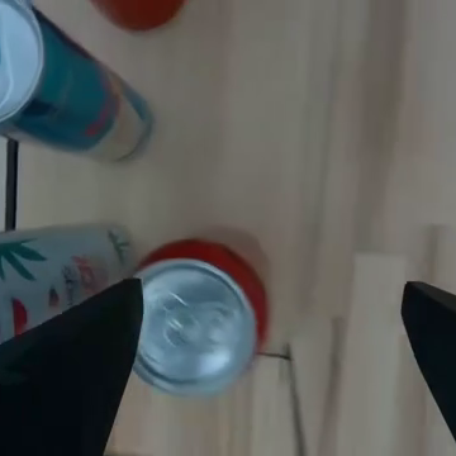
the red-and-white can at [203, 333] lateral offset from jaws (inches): left: 1.1
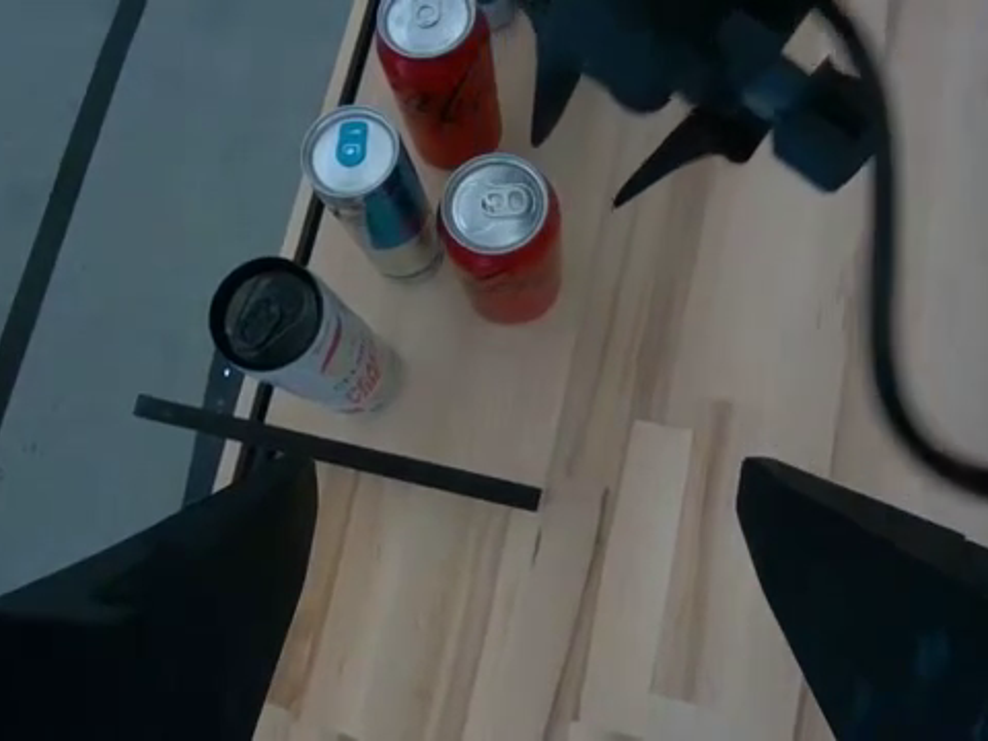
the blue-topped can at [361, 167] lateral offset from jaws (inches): left: 2.9
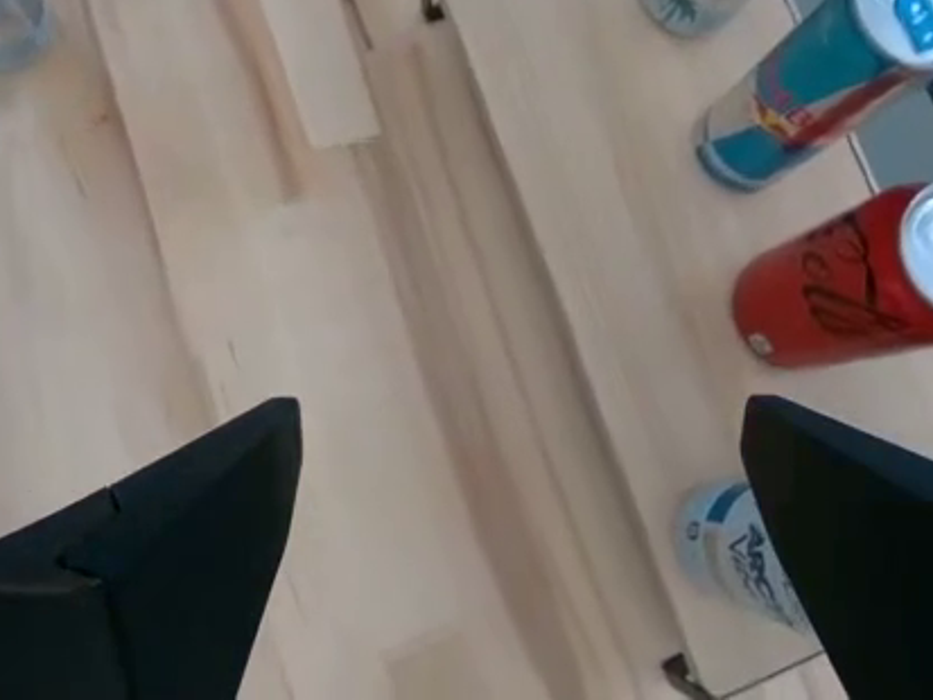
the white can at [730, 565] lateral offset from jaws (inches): right: 4.0
